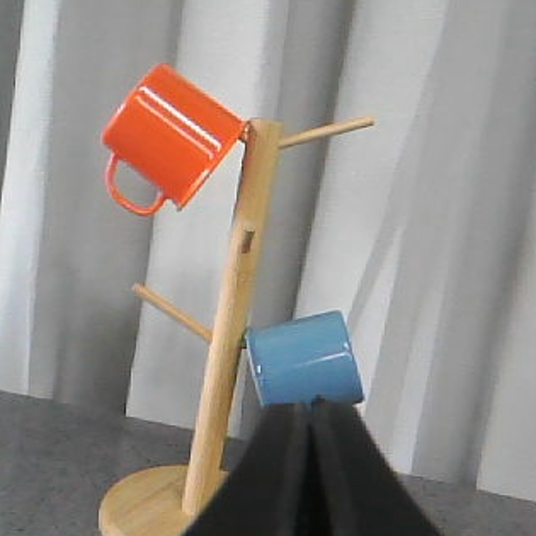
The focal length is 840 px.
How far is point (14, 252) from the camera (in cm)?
71.7
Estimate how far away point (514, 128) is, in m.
0.687
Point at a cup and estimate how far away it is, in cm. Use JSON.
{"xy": [169, 131], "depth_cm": 51.8}
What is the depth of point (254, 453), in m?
0.096
